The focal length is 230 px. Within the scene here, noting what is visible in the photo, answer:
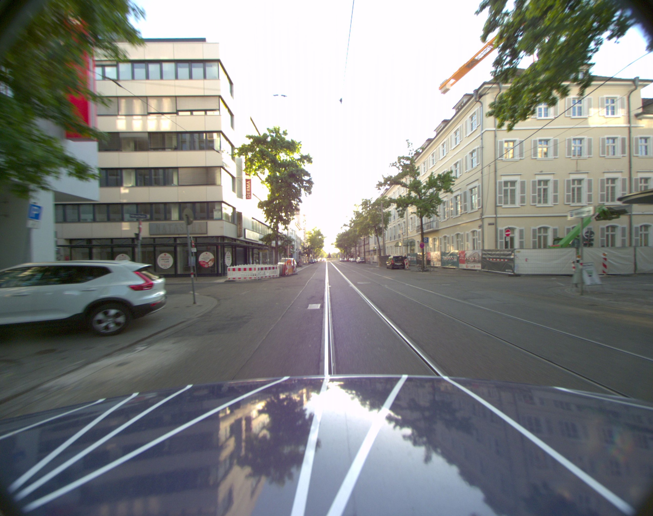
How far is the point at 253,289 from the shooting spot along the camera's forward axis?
1310cm

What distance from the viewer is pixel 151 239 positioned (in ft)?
66.7

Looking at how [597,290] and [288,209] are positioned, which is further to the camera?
[288,209]

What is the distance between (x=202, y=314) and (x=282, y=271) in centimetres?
1453

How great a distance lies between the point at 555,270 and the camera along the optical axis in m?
15.5

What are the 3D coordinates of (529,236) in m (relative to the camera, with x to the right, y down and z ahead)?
(17.48, -2.08, 19.87)

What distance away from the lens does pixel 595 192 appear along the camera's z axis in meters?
19.7

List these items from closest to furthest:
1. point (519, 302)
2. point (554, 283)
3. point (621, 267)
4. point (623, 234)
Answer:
point (519, 302) < point (554, 283) < point (621, 267) < point (623, 234)

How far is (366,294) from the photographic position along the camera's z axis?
34.2ft

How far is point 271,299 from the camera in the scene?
9901 mm

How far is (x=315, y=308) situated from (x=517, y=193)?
22097 millimetres

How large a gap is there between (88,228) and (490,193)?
34.9 metres

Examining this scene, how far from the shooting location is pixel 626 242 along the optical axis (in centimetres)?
1984

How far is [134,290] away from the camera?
5.29m

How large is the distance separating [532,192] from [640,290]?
1298 cm

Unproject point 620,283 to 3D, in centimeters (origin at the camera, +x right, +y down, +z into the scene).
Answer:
(1581, 123, 1237)

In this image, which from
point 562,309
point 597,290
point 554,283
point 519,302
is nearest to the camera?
point 562,309

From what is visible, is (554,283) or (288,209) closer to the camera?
(554,283)

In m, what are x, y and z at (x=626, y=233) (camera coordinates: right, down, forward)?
(25.84, -2.35, 19.83)

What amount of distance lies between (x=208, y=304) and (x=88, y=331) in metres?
4.33

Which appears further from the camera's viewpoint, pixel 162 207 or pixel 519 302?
pixel 162 207

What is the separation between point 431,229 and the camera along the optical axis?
2896 cm

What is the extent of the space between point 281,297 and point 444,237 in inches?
948
